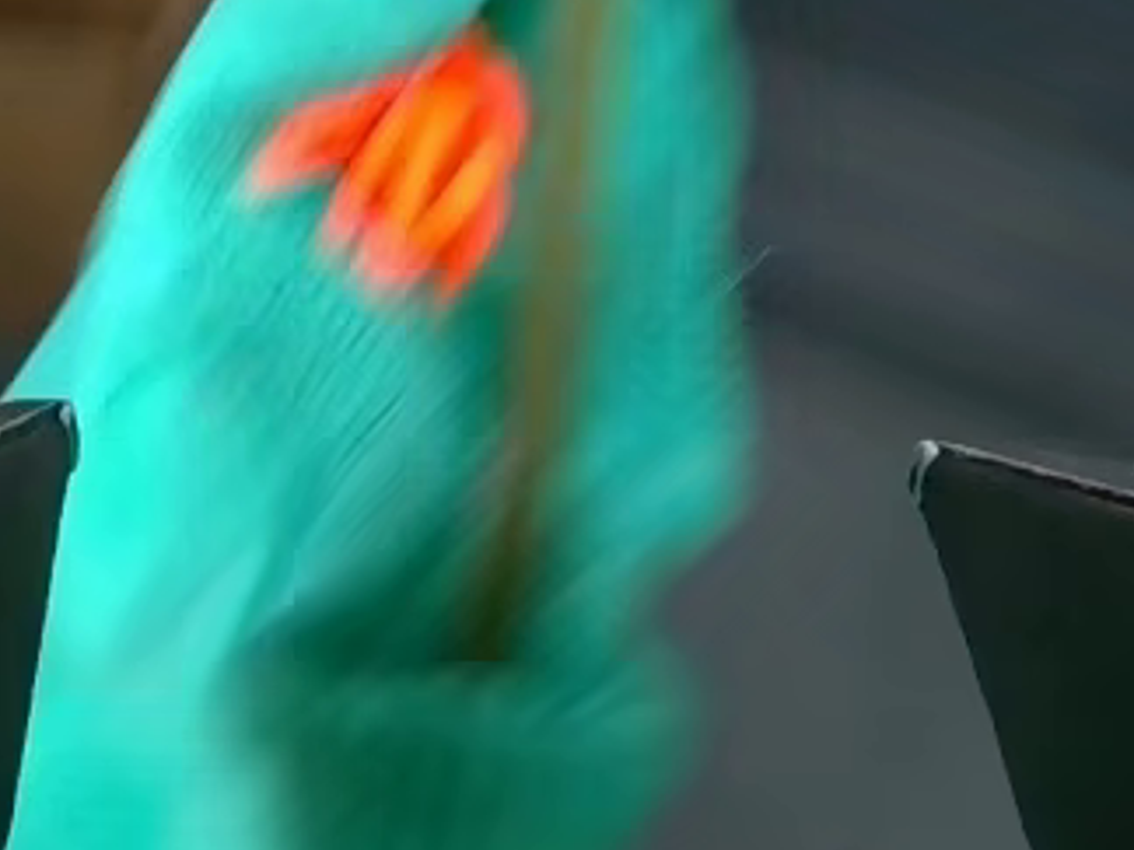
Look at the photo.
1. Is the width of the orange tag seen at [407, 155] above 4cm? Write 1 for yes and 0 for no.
0
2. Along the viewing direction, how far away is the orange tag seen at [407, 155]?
12.7cm.
